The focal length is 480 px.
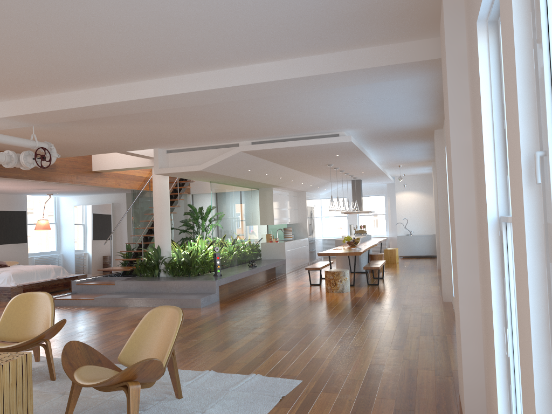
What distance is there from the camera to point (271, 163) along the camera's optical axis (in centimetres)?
944

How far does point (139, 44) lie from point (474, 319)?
3140 mm

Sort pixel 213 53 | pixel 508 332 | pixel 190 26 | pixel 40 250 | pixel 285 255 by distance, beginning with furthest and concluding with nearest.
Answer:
pixel 40 250 > pixel 285 255 > pixel 213 53 > pixel 190 26 > pixel 508 332

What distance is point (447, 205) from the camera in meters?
7.19

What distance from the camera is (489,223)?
2.40 m

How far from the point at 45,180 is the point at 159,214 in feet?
7.07

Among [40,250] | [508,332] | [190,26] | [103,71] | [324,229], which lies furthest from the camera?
[324,229]

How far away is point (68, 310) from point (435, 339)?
19.9 feet

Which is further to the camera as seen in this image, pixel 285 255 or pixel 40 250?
pixel 40 250

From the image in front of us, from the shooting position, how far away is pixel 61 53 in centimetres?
388

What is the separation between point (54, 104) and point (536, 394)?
5025 mm

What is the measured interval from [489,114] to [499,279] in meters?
0.83

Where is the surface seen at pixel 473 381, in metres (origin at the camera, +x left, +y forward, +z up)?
(-1.23, 2.98, -1.09)

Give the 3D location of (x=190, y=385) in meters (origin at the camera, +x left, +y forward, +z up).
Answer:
(0.72, 4.01, -1.50)

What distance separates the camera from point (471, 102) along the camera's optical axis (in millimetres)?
2904

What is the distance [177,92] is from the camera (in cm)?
459

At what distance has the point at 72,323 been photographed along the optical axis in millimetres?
6968

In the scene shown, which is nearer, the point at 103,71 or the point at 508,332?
the point at 508,332

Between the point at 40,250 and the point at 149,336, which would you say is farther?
the point at 40,250

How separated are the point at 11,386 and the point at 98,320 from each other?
163 inches

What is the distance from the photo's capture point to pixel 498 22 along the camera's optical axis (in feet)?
7.86

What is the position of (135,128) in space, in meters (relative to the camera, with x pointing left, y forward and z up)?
(1.90, 6.46, 1.07)

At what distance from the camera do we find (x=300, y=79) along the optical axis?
4286 mm
